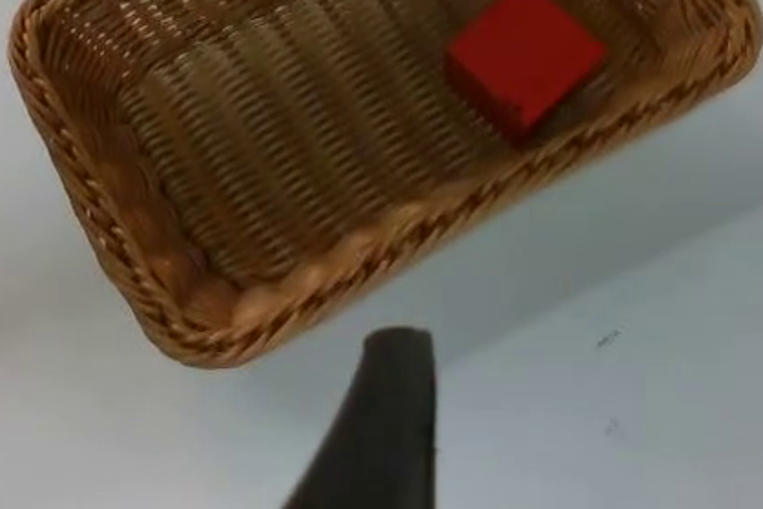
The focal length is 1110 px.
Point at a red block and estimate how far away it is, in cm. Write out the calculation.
Position in the image: (522, 53)
Edge pixels: (473, 106), (566, 13)
Apparent size = sqrt((566 - 473)**2 + (106 - 13)**2) = 132 px
Real size ~ 5.9 cm
Distance from the camera = focal length * real size / apparent size = 1110 * 5.9 / 132 = 49.6 cm
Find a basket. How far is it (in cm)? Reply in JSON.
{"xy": [263, 145], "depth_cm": 51.8}
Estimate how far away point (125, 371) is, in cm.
48.9
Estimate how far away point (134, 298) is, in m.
0.441
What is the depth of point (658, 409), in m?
0.481
